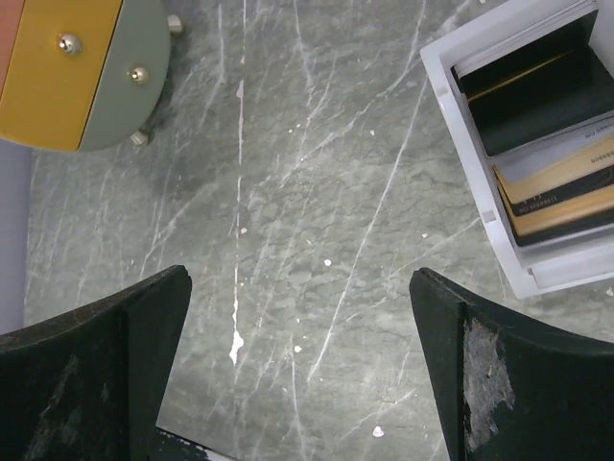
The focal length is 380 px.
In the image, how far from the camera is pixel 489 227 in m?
0.23

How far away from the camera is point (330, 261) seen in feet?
1.21

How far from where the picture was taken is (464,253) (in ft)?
1.01

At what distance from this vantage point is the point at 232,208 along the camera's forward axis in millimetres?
437

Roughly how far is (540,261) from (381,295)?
137 millimetres

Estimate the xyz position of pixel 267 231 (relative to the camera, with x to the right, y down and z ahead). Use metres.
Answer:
(-0.051, 0.004, 0.411)

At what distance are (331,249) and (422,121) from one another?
144mm

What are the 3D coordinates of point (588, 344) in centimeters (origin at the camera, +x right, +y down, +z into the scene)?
(5.1, 2.1, 6.9)

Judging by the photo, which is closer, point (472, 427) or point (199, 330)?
point (472, 427)

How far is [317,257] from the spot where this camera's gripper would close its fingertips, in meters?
0.23

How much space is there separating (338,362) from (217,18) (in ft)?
1.40

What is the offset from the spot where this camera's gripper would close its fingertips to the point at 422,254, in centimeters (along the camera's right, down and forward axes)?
(9.7, 0.6, 17.7)

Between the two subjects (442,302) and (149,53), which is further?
(149,53)

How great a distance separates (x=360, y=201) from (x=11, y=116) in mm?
359

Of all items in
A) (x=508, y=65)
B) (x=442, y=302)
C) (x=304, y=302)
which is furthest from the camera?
(x=304, y=302)

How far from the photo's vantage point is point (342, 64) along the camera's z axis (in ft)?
1.23

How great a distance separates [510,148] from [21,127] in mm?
463

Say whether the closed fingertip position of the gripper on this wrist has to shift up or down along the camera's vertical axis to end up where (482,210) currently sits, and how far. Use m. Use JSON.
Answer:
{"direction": "up", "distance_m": 0.027}

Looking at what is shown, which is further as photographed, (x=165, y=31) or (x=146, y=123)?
(x=146, y=123)

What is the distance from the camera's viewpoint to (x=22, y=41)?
1.169 ft

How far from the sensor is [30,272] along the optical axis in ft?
2.20

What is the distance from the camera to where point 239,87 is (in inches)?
17.39

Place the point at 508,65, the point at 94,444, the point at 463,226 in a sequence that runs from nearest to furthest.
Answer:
the point at 94,444, the point at 508,65, the point at 463,226

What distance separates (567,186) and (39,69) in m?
0.49

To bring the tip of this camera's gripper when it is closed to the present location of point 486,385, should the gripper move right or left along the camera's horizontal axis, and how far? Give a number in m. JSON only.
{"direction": "right", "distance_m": 0.042}

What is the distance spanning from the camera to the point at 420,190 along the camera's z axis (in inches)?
12.99

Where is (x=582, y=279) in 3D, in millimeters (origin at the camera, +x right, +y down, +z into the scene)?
(173, 33, 240)
